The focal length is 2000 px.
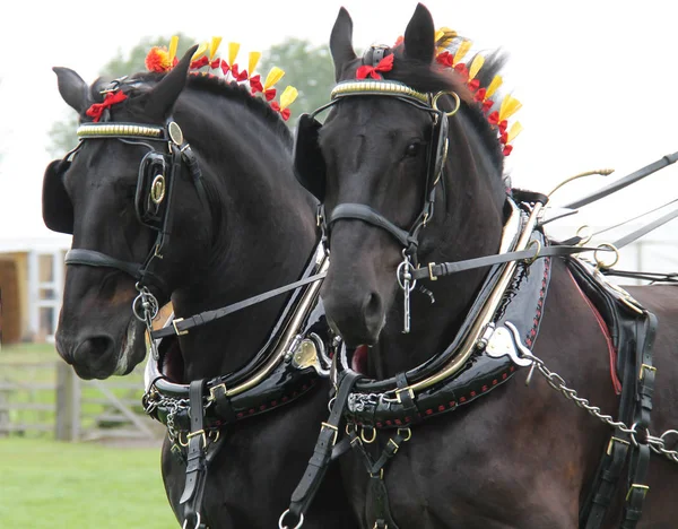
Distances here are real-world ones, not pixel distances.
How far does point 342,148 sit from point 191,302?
2.16m

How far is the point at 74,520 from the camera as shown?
15.6 m

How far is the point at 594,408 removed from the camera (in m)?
6.14

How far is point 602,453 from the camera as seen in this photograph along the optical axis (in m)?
6.27

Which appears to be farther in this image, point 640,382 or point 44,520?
point 44,520

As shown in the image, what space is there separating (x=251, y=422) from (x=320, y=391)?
28 cm

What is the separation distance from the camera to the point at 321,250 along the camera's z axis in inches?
317

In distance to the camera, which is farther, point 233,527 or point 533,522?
point 233,527

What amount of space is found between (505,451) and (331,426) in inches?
38.6

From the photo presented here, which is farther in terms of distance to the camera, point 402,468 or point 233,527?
point 233,527

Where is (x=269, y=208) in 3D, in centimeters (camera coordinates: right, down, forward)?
(-27, -22, 791)

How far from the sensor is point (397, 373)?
6406 millimetres

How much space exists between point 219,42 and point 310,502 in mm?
2373

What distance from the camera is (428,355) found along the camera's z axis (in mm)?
6348

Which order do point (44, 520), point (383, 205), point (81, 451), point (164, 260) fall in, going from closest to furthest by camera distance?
point (383, 205)
point (164, 260)
point (44, 520)
point (81, 451)

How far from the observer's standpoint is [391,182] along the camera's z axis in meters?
5.80

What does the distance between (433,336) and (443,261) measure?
10.4 inches

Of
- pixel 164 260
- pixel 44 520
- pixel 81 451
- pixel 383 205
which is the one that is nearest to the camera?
pixel 383 205

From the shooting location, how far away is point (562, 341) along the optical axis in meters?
6.31

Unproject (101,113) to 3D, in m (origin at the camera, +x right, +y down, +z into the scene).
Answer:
(-0.87, -0.55, 7.30)

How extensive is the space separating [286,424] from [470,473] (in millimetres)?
1657

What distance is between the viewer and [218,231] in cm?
766

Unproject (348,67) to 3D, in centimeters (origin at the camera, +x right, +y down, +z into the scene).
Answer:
(3, -62, 634)
